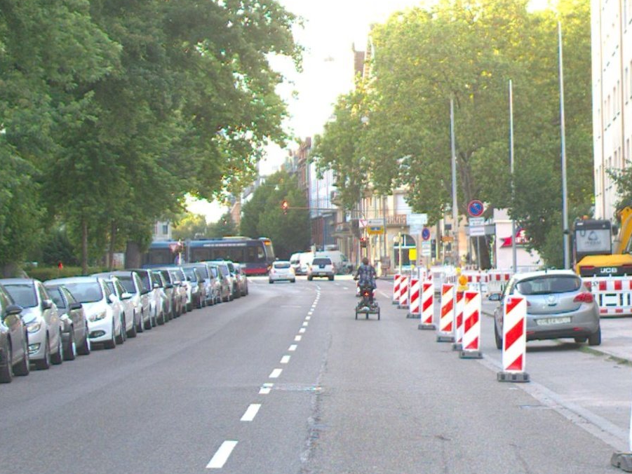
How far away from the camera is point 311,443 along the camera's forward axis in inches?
841

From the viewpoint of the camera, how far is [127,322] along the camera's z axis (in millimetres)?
47808

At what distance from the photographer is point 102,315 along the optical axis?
44634mm

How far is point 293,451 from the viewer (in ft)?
67.1

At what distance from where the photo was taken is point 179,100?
7585cm

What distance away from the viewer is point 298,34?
240ft

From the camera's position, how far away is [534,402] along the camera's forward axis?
27.9 meters
